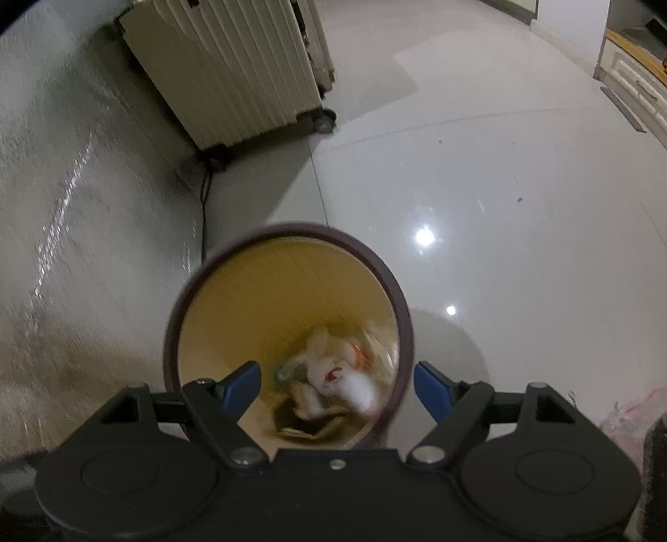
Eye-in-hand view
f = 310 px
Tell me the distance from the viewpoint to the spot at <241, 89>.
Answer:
approx. 589 millimetres
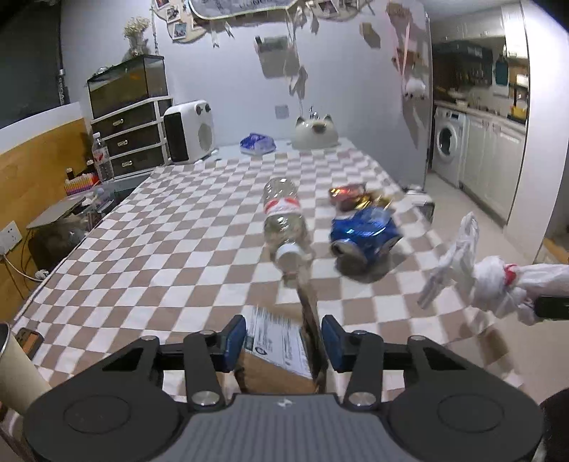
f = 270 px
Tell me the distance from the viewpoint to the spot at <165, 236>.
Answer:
approx. 476 millimetres
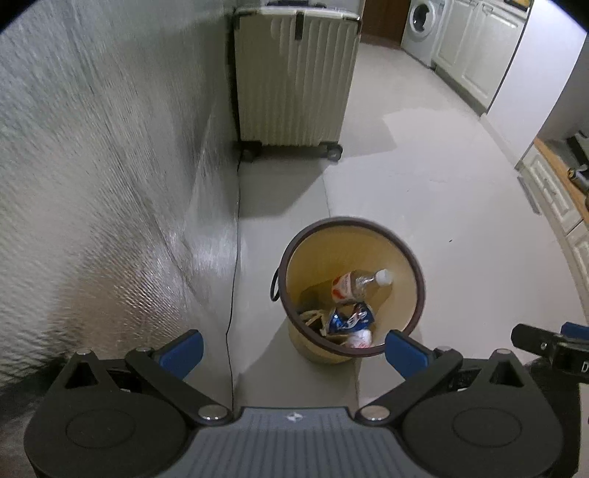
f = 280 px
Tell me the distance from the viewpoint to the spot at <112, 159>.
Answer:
approx. 137 millimetres
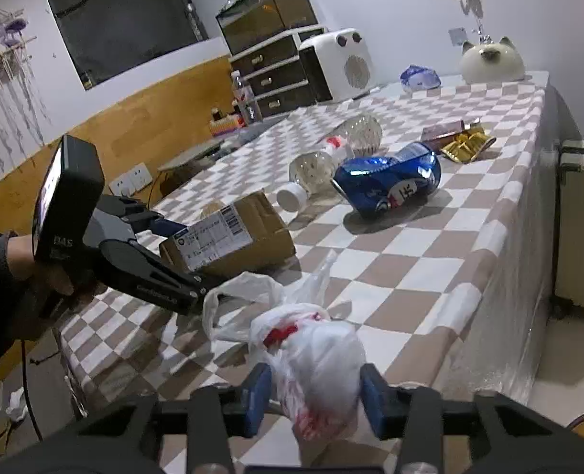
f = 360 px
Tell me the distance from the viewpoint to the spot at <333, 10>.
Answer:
approx. 1137 millimetres
